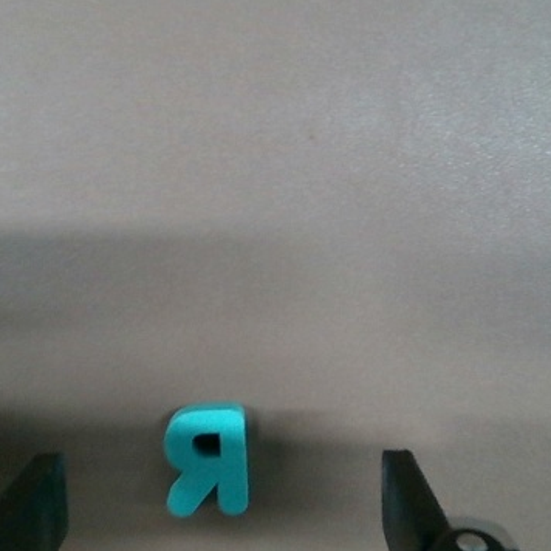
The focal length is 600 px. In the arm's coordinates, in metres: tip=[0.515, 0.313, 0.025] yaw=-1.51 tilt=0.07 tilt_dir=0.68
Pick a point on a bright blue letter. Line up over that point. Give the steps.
Bright blue letter: at (206, 434)
Going straight down, the gripper lands at: (230, 437)
Offset right in the picture: about -0.008 m
Offset up in the picture: about -0.002 m
Picture right, in the arm's axes = (cos(yaw), sin(yaw)) = (cos(-1.51), sin(-1.51)) = (0.061, -0.998)
Picture up, in the arm's axes = (-sin(yaw), cos(yaw)) = (0.998, 0.061)
Move = offset right * picture right + offset up * picture up = -0.008 * (0.061, -0.998) + (-0.002) * (0.998, 0.061) = (-0.002, 0.008) m
Target = tip + move = (0.515, 0.313) + (-0.002, 0.008) = (0.513, 0.321) m
Distance to move = sqrt((-0.002)^2 + 0.008^2) = 0.008 m
Lined up already (within 0.02 m)? 0.008 < 0.02, so yes
